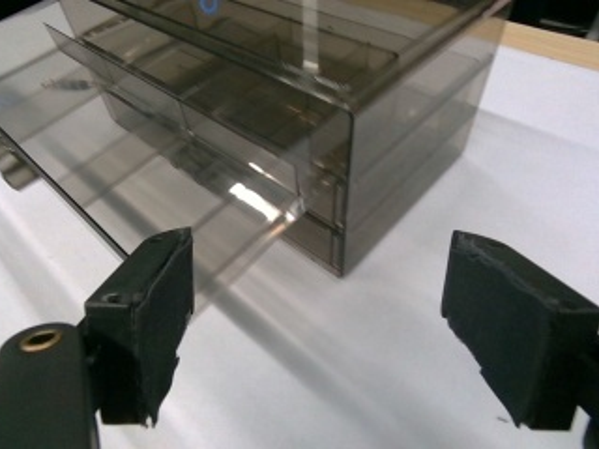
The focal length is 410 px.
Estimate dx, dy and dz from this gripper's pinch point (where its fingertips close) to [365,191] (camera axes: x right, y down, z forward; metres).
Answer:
(0.027, -0.021, 0.072)

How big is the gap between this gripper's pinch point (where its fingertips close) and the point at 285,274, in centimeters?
11.1

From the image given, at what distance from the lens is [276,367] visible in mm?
189

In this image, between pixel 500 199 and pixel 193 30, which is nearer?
pixel 193 30

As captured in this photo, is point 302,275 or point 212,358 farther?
point 302,275

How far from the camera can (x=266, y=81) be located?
0.546ft

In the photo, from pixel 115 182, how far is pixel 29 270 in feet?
0.258

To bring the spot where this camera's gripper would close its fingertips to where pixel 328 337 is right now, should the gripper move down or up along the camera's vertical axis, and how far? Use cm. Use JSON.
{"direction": "down", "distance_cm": 4.8}

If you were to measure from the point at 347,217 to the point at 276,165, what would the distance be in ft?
0.172

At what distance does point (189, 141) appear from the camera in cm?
24.5

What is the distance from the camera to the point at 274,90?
0.168m

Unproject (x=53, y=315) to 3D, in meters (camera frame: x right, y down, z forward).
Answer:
(-0.133, 0.049, 0.211)

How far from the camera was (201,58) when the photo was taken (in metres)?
0.192

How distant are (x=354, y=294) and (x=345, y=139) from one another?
0.300 feet

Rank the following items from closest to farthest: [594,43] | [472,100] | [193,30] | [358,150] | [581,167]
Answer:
1. [358,150]
2. [193,30]
3. [472,100]
4. [581,167]
5. [594,43]

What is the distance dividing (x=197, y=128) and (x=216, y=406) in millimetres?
146

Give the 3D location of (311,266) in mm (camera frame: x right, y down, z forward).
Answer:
(6, 23, 223)

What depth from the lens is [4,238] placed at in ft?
0.814

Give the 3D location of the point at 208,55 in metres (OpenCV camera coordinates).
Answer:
(-0.042, -0.078, 0.184)

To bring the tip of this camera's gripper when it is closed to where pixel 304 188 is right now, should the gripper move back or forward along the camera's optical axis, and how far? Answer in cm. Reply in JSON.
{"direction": "forward", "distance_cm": 4.2}

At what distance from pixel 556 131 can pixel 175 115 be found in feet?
0.829

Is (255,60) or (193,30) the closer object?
(255,60)

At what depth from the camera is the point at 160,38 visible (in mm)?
206

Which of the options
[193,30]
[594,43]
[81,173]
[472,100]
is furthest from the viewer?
[594,43]

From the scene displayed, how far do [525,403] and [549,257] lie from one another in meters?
0.174

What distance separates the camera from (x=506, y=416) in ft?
0.564

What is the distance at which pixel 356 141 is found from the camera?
0.496ft
